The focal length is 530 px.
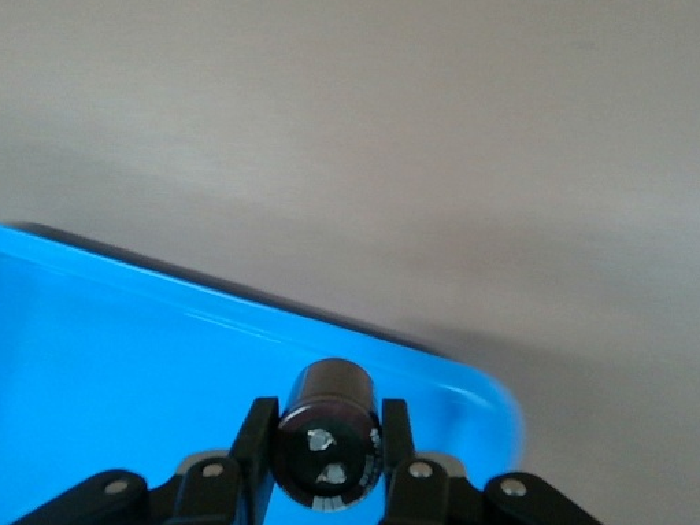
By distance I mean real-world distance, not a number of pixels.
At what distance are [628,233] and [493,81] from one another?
4.39 inches

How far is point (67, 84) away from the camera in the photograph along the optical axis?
11.81 inches

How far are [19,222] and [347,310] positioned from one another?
0.20 m

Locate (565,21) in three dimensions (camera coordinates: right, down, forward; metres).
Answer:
(0.116, -0.130, 0.278)

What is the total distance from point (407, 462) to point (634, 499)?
25.1 cm

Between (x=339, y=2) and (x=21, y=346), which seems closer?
(x=339, y=2)

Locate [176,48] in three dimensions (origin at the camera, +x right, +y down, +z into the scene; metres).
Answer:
(-0.097, -0.119, 0.294)

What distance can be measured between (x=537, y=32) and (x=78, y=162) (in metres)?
0.27

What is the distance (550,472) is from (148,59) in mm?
327

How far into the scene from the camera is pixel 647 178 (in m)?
0.28

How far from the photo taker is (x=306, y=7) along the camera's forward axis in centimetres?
28.6

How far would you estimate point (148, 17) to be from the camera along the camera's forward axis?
29.3cm

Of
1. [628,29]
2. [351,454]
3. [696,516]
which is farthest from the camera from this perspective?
[696,516]

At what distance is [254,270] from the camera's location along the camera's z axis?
303mm

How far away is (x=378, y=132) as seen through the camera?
29.1 centimetres

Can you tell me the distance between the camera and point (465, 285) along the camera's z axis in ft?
0.97

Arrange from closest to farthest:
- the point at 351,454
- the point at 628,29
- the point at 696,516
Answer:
the point at 351,454 < the point at 628,29 < the point at 696,516

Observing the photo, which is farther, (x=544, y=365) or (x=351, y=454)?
(x=544, y=365)

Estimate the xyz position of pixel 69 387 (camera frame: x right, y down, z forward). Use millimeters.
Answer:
(-166, 74, 318)

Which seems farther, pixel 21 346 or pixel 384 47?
pixel 21 346

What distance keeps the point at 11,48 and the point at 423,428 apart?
1.045ft

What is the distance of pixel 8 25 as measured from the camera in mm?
299

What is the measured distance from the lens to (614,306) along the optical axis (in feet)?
0.96
